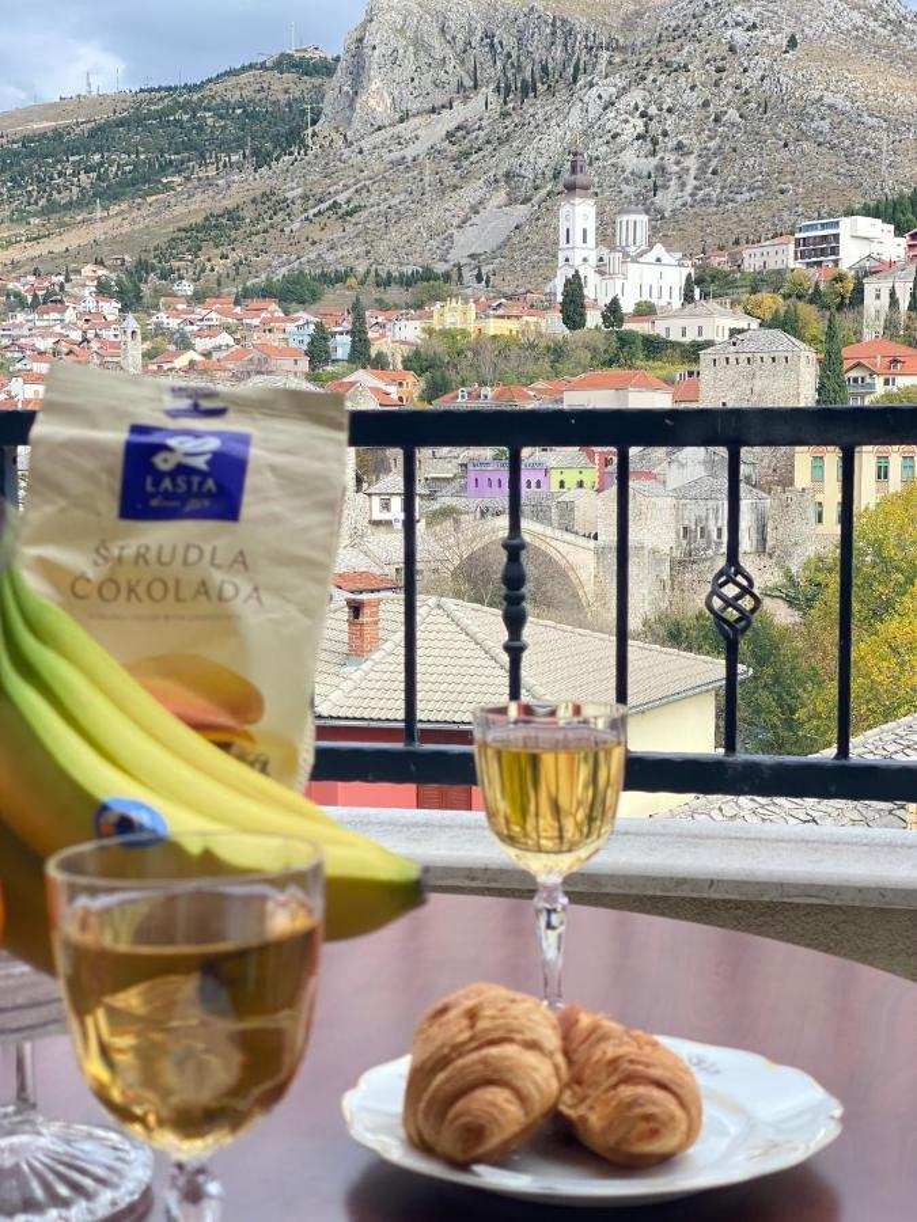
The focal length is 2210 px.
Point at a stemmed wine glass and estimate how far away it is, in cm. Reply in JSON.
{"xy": [550, 799], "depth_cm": 97.9}
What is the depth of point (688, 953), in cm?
115.7
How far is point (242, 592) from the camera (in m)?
0.90
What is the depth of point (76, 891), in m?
0.71
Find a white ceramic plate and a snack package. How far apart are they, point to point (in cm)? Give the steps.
White ceramic plate: pixel (571, 1175), depth ~ 87.4 cm
Snack package: pixel (193, 543), depth ~ 89.8 cm
Gap in the image plane ~ 29.4 cm
Depth gap = 89.8 - 87.4 = 2.4 cm
Straight-line distance = sqrt(gap in the image plane**2 + depth gap**2) = sqrt(29.4**2 + 2.4**2) = 29.5 cm
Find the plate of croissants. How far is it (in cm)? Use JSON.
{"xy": [580, 1107], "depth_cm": 88.2}
